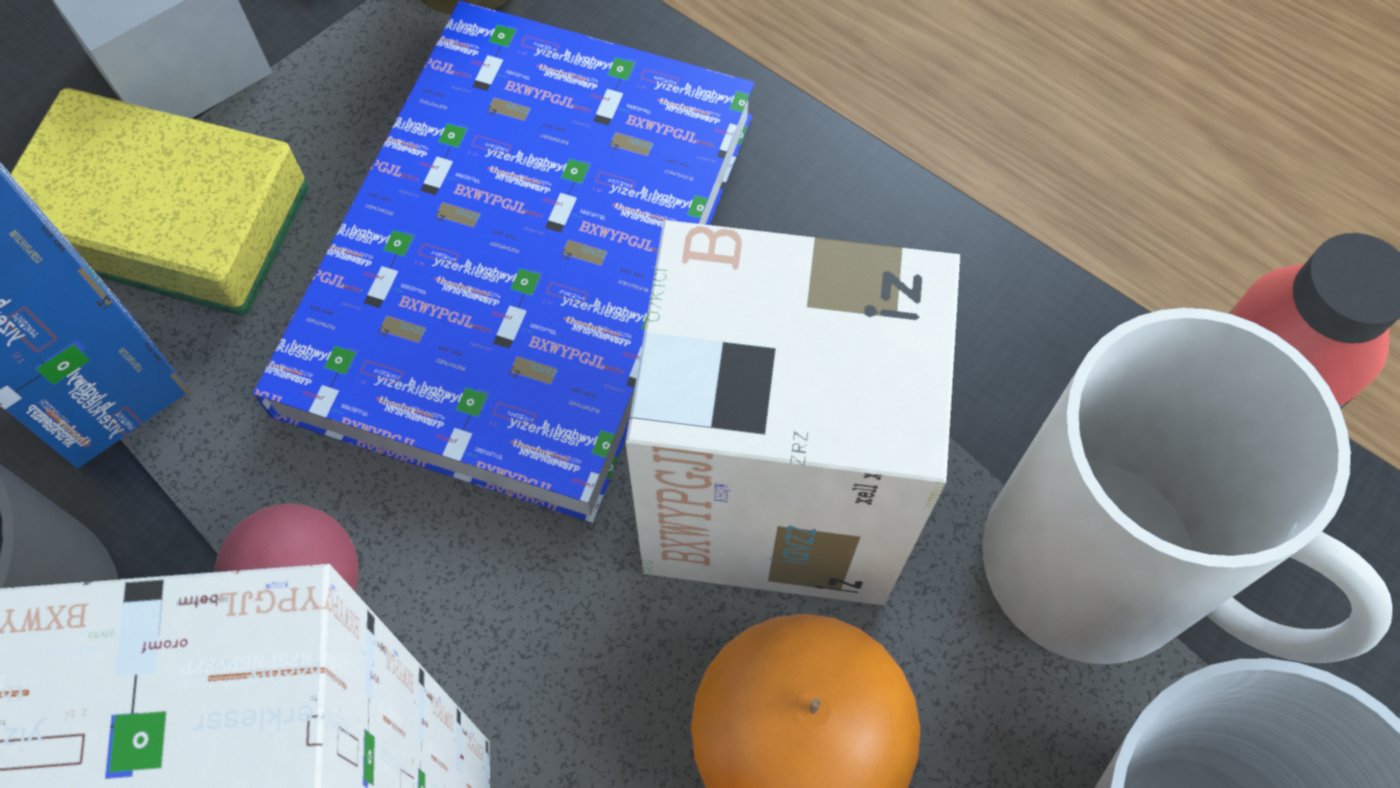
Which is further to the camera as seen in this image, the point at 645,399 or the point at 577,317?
the point at 577,317

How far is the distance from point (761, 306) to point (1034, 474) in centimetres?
10.0

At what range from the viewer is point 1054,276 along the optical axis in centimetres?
50.0

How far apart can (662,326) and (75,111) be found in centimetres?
28.1

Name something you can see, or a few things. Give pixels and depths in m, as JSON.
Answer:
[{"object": "mug", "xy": [1192, 477], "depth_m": 0.435}, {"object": "sponge", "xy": [163, 198], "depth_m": 0.477}]

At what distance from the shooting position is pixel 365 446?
0.468 metres

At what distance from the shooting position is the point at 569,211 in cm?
48.3

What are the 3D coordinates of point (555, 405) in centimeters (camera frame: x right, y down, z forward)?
(-5.0, 0.4, 45.1)

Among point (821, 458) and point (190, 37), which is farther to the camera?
point (190, 37)

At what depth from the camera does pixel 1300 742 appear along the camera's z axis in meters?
0.376

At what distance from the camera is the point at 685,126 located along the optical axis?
0.499 metres

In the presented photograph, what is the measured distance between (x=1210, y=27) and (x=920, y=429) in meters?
1.180

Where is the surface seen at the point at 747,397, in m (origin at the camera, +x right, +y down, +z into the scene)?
(0.013, 0.001, 0.342)

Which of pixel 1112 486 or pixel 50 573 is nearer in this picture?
pixel 50 573

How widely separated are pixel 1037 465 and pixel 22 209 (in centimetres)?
29.7

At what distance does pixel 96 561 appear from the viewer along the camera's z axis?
0.435m

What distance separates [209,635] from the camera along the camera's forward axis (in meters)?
0.235

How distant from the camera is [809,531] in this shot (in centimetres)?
38.4
